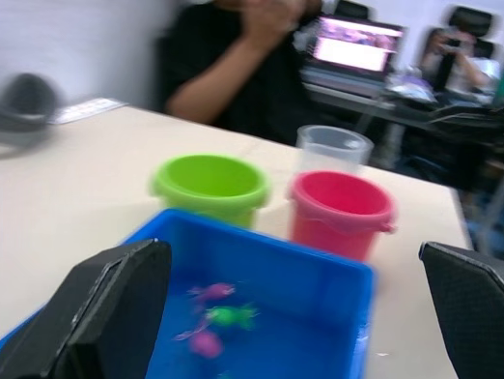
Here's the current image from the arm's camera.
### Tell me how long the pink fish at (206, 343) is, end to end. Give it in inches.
1.1in

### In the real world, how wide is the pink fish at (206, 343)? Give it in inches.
0.7in

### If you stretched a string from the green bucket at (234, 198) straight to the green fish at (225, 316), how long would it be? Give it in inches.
4.5in

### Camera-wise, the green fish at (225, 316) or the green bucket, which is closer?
The green fish

